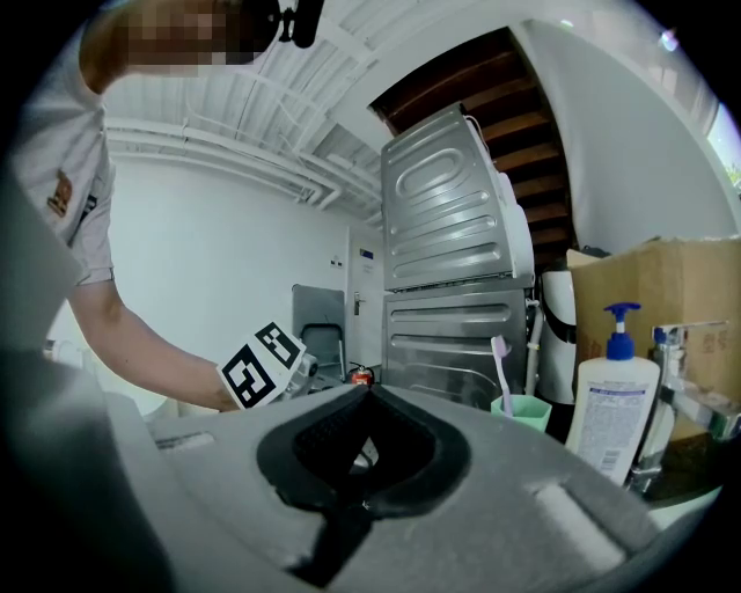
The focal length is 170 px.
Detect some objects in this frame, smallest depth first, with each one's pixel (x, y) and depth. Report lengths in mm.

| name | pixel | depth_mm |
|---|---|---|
| red fire extinguisher | [361, 374] | 1023 |
| white door | [365, 293] | 2719 |

